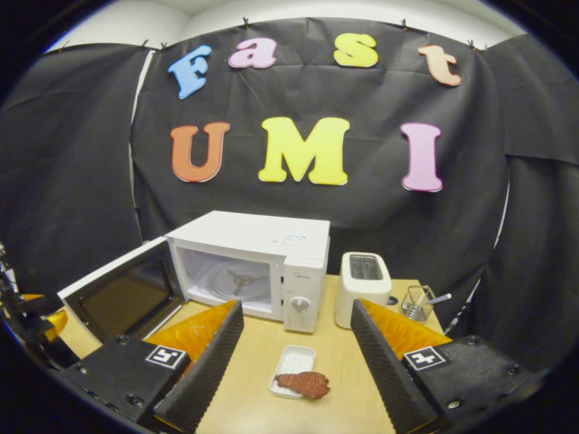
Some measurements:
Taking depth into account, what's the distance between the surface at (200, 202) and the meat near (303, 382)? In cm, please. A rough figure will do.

It comes to 90 centimetres.

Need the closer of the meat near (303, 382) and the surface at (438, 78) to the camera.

The meat near (303, 382) is nearer the lens.

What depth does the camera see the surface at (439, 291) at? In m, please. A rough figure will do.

It's roughly 0.79 metres from the lens.

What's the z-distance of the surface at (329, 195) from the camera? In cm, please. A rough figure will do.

It's 83 centimetres away.

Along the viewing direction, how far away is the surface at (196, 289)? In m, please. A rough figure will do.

Roughly 0.57 metres from the viewpoint.

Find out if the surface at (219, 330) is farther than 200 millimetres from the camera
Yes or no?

no

